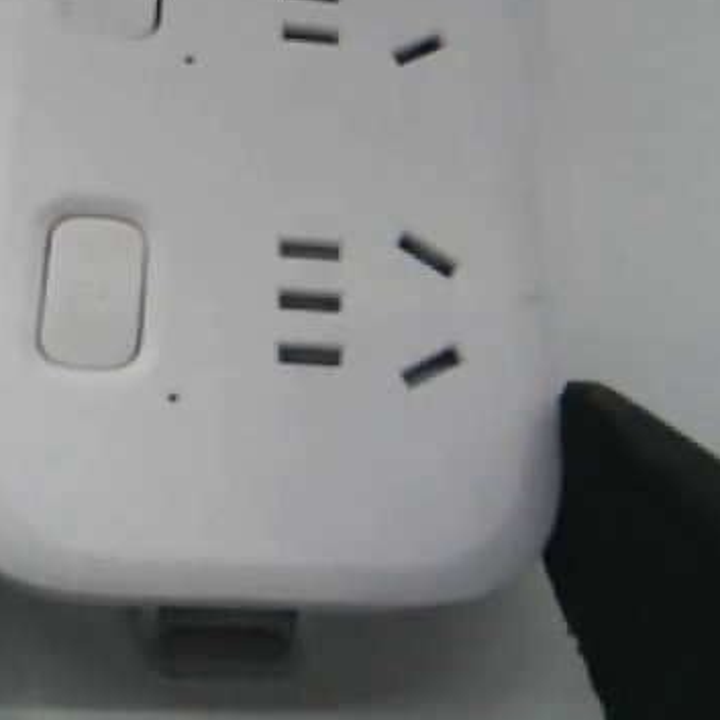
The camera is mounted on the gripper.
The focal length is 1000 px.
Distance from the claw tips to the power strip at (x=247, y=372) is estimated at 18 mm.
